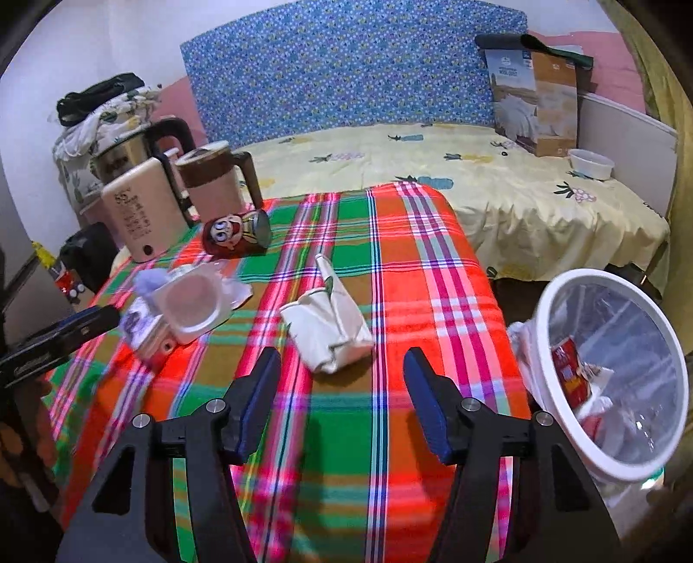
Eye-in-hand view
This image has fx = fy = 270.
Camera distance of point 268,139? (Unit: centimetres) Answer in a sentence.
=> In this image, the depth of point 268,139 is roughly 128.0 cm.
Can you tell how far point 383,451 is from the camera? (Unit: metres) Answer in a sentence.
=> Point 383,451 is at a depth of 0.138 m.
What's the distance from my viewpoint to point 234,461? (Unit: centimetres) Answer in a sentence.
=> The estimated depth of point 234,461 from the camera is 6.1 cm.
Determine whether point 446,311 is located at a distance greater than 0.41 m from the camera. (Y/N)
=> N
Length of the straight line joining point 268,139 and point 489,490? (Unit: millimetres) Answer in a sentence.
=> distance from point 268,139 to point 489,490 is roughly 1569 mm
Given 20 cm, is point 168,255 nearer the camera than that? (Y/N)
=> N
